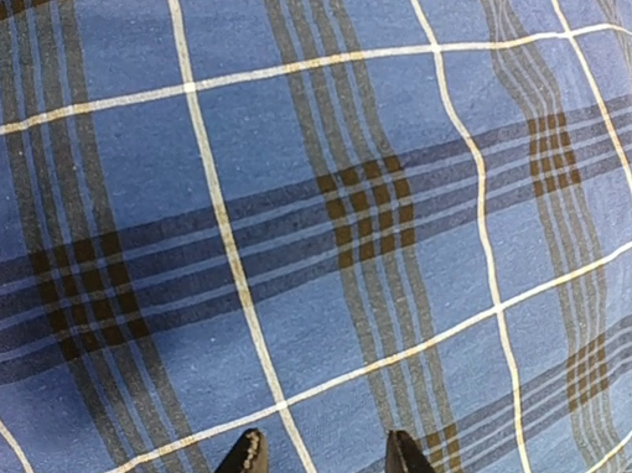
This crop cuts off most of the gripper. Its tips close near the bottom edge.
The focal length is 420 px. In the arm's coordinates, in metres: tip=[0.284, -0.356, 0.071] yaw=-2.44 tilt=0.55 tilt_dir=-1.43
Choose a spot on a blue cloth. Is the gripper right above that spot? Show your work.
Blue cloth: pixel (309, 185)
Where the gripper would land: (278, 380)
Gap right in the picture ≈ 0.010 m
Gap up in the picture ≈ 0.073 m
Picture right, in the arm's axes = (cos(yaw), sin(yaw)) = (cos(-2.44), sin(-2.44)) = (-0.764, -0.645)
Picture up, in the arm's axes = (-sin(yaw), cos(yaw)) = (0.645, -0.764)
Move = gap right × picture right + gap up × picture up = 0.010 × (-0.764, -0.645) + 0.073 × (0.645, -0.764) = (0.039, -0.062) m
Goal = tip + move = (0.284, -0.356) + (0.039, -0.062) = (0.323, -0.418) m
Length of the move = √(0.039² + (-0.062)²) = 0.073 m
Lined up (within 0.02 m)? 0.073 ≥ 0.02, so no
